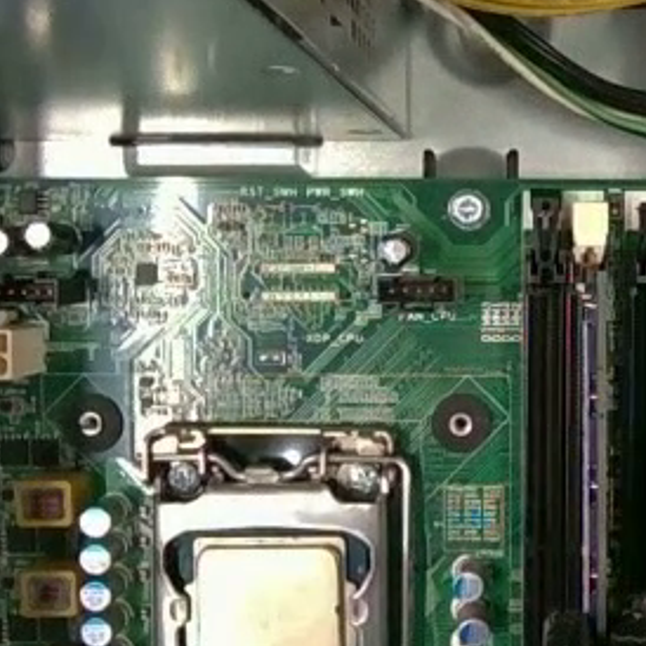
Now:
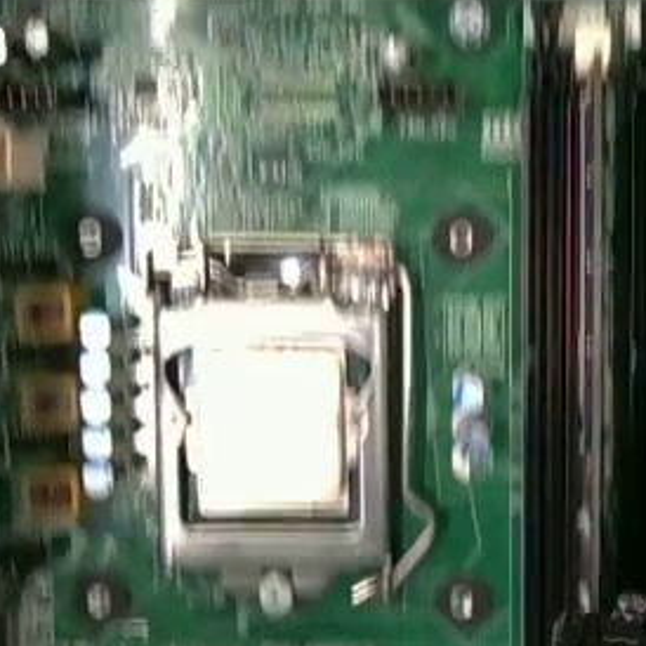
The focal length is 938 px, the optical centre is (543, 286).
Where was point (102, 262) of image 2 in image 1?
[103, 450]
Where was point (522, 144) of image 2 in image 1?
[521, 332]
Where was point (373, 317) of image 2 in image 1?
[373, 504]
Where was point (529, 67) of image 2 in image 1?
[528, 255]
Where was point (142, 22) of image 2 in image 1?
[143, 208]
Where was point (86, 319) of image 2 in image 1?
[85, 509]
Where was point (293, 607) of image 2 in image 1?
out of view
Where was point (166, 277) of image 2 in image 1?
[166, 463]
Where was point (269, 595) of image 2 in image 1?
out of view
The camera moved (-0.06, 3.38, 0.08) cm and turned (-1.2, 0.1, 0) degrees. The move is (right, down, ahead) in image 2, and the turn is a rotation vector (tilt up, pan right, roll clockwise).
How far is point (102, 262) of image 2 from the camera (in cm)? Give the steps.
In image 1: (103, 450)
Lens distortion: small
Without the rotation = (103, 450) rotated by (1.2, -0.1, 0) degrees = (103, 430)
Parallax in y = 430 - 262 = 168 px
Pixels from centre = 430 - 286 = 144 px
Depth = (focal length × move down - pixels from centre × move ahead) / parallax = (938 × 3.38 - 144 × 0.08) / 168 = (3170.44 - 11.52) / 168 = 3158.92 / 168 = 18.8 cm
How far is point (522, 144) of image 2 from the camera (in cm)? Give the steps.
In image 1: (521, 332)
Lens distortion: small
Without the rotation = (521, 332) rotated by (1.2, -0.1, 0) degrees = (519, 312)
Parallax in y = 312 - 144 = 168 px
Pixels from centre = 312 - 286 = 26 px
Depth = (focal length × move down - pixels from centre × move ahead) / parallax = (938 × 3.38 - 26 × 0.08) / 168 = (3170.44 - 2.08) / 168 = 3168.36 / 168 = 18.9 cm
